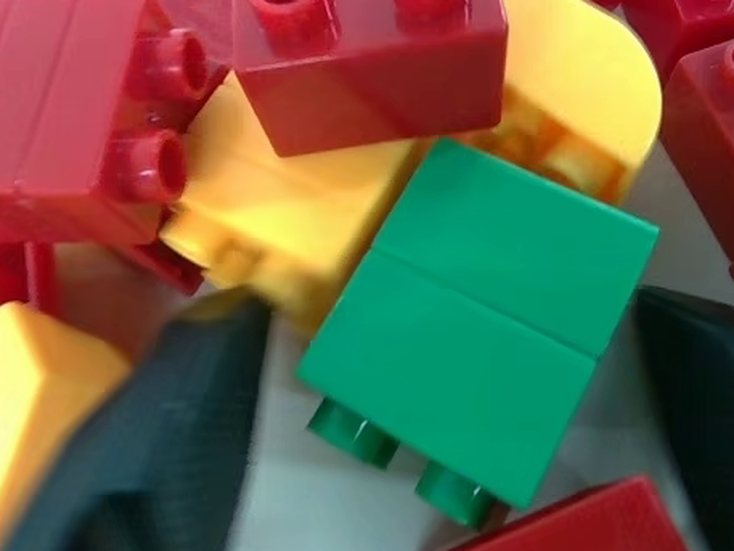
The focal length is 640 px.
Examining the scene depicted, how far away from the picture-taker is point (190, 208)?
89mm

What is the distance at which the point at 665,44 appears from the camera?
0.11 metres

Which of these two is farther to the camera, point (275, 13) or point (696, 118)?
point (696, 118)

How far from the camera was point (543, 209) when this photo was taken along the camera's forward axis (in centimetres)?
8.4

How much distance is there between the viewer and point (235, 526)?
8.7 cm

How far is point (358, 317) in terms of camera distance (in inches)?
3.29

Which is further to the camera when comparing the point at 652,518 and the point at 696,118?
the point at 696,118

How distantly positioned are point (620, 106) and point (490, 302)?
3.5 centimetres

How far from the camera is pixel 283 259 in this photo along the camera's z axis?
89mm

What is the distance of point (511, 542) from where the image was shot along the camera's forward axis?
74mm

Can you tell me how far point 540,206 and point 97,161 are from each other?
0.06 meters

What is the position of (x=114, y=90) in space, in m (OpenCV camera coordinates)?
(-0.031, -0.023, 0.081)

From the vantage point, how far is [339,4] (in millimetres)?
78

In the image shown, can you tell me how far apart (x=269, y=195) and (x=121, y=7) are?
31 millimetres

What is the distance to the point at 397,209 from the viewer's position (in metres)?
0.09

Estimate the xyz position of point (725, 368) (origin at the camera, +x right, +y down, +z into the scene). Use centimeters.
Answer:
(4.4, 1.1, 7.4)

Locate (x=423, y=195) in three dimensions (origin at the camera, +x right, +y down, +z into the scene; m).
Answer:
(0.008, -0.011, 0.088)

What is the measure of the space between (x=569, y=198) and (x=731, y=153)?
33 mm

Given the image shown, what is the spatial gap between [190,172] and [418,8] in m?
0.04

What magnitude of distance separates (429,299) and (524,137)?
1.24 inches
